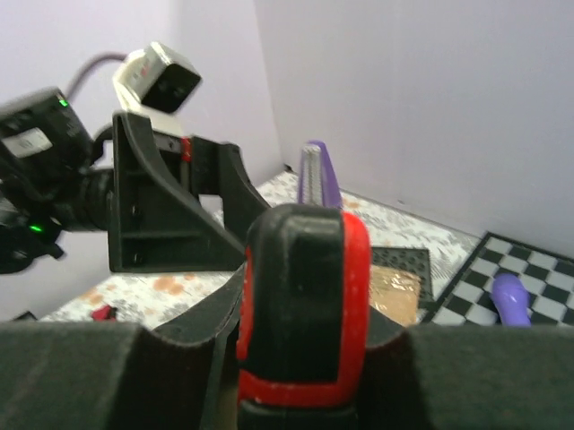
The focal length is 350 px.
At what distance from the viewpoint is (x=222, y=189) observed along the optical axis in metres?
0.317

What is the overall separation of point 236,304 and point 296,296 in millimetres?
39

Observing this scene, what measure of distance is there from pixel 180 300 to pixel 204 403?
67.0 centimetres

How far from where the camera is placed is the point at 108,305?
67.7 centimetres

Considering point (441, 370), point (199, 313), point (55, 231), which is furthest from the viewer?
point (55, 231)

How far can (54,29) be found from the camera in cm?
59.6

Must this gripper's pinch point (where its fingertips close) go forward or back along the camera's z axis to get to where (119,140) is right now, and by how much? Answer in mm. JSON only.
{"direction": "forward", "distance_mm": 61}

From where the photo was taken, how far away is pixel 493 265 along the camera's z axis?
617mm

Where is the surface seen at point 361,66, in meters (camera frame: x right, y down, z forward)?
(0.157, -0.320, 0.737)

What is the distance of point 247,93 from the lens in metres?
0.924

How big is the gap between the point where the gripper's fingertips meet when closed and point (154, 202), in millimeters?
112

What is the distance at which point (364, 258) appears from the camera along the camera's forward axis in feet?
0.201

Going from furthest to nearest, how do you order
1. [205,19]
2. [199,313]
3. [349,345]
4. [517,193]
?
[205,19] → [517,193] → [199,313] → [349,345]

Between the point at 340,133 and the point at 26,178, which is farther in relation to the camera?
the point at 340,133

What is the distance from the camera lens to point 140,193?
22.2 cm

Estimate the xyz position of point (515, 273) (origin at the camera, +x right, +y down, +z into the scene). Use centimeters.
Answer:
(38.9, 9.3, 59.5)

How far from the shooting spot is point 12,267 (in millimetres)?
290

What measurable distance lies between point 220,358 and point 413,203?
0.813m

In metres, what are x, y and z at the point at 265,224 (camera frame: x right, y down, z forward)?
(-0.004, 0.001, 0.062)

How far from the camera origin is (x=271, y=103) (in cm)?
99.5

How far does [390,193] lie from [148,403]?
855 millimetres

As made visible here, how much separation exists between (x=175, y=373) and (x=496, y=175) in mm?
728

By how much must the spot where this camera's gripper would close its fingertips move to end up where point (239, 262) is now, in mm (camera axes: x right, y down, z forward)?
(-26, 6, 56)

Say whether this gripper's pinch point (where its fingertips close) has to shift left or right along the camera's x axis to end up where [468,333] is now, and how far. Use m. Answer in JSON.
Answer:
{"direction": "right", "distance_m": 0.019}

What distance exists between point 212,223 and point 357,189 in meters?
0.753

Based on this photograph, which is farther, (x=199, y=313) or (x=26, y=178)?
(x=26, y=178)

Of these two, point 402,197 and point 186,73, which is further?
point 402,197
